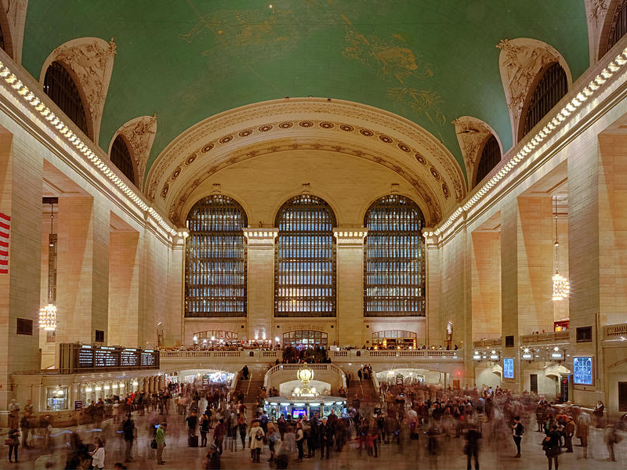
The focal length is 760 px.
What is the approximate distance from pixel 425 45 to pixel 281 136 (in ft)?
54.6

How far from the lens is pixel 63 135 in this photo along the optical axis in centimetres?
2674

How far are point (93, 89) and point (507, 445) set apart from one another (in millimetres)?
20087

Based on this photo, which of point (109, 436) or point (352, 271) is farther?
point (352, 271)

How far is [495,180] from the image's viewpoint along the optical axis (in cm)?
3424

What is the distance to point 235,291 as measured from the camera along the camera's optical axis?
49949mm

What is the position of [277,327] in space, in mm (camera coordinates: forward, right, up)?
(49229, -2324, -6050)

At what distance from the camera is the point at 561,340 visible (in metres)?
26.2

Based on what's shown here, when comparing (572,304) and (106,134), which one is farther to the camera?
(106,134)

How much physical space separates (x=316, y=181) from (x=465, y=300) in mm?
14381

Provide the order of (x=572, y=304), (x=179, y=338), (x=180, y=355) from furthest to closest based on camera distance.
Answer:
1. (x=179, y=338)
2. (x=180, y=355)
3. (x=572, y=304)

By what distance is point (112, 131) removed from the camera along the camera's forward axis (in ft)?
107

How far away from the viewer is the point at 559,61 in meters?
25.9

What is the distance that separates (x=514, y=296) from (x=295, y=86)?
15800mm

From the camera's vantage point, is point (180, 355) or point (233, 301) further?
point (233, 301)

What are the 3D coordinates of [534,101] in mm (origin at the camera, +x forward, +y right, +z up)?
(29842, 8711, 5258)

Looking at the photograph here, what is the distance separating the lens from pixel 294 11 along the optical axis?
3073 cm

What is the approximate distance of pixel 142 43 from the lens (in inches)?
1155

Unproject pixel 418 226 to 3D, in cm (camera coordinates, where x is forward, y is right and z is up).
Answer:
(5048, 697, 55)

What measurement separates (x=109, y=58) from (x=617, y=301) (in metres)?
19.8

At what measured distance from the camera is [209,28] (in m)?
30.7

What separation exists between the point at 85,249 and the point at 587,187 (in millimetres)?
19358

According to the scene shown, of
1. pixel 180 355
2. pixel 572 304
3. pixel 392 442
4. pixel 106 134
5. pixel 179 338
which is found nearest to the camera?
pixel 392 442
